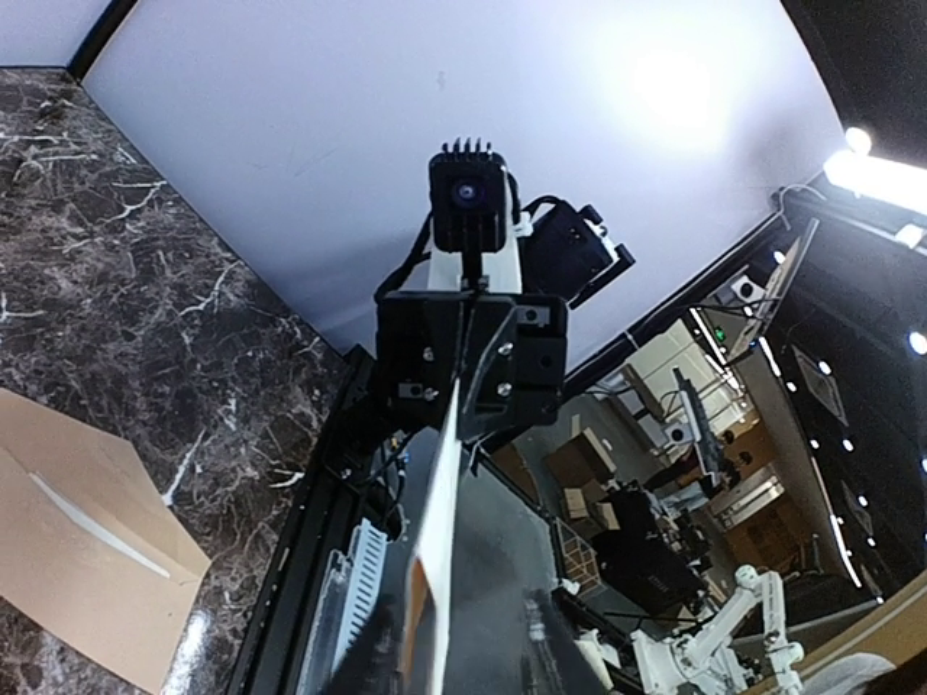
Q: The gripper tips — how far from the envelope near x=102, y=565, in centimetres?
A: 32.2 cm.
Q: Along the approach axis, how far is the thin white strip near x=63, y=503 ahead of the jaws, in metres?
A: 0.139 m.
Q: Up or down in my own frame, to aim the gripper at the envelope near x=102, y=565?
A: Down.
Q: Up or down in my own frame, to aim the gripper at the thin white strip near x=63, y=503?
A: Down.
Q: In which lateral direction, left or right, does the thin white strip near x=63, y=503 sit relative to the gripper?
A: Left.
